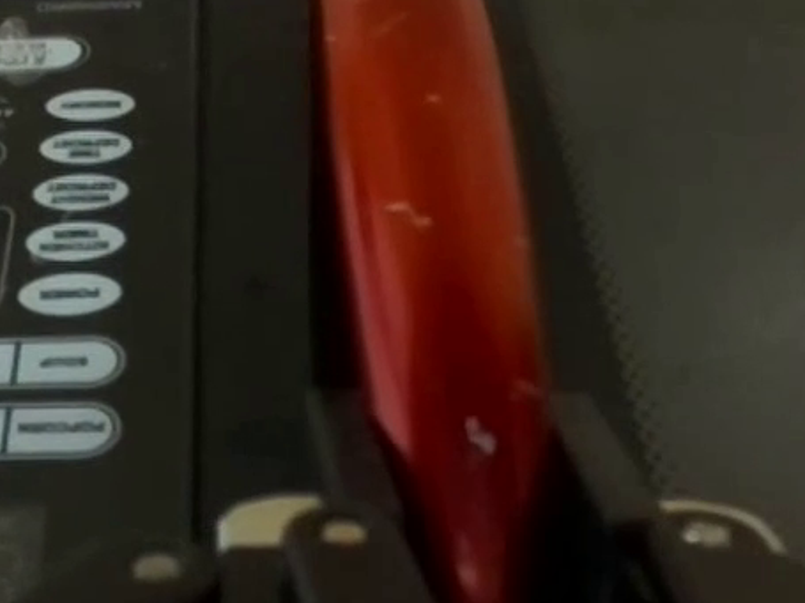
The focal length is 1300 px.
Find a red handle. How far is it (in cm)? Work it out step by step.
Location: (420, 156)
Edges: (345, 268), (530, 240)
Size in the image = √((530 - 345)² + (268 - 240)²) = 187 px
True size ≈ 2.4 cm
Distance from the camera = focal length × true size / size in the image = 1300 × 2.4 / 187 = 16.7 cm
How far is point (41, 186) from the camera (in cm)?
24.0
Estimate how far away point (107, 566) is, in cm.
11.9
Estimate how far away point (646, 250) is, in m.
0.230
